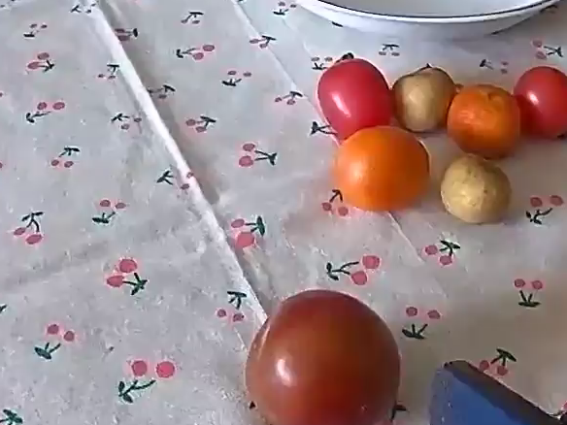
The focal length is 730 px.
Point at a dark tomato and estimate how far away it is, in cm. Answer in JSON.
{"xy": [325, 364], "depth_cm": 17.7}
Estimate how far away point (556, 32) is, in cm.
32.6
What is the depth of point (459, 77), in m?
0.310
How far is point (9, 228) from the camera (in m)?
0.276
